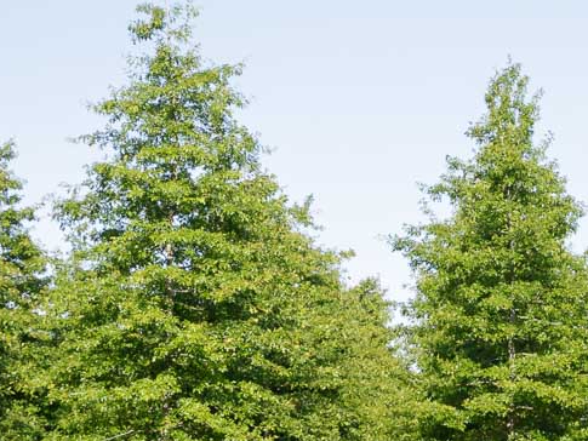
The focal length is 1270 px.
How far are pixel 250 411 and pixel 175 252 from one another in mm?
5014

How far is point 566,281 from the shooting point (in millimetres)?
33539

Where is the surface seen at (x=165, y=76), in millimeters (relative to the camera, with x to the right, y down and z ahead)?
(-3193, -3804, 36195)

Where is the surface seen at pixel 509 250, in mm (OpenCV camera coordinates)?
(5689, 759, 33693)

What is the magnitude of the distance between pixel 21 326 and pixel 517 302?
17383mm

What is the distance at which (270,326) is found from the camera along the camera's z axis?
119 feet

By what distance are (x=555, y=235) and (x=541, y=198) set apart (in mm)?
1207

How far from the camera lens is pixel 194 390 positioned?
3384cm

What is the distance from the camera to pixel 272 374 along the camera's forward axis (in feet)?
121

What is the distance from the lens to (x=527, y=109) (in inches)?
1376

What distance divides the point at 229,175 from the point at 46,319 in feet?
27.5

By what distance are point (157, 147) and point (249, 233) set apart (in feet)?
11.2

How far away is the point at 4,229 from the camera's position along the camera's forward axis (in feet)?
153

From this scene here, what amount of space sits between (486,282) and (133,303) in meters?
8.94

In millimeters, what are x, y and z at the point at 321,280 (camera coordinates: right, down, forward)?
(1206, 2373, 51649)

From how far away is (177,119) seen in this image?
3585 cm

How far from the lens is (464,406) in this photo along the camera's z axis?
32.8 metres

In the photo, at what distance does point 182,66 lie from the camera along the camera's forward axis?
3626 cm
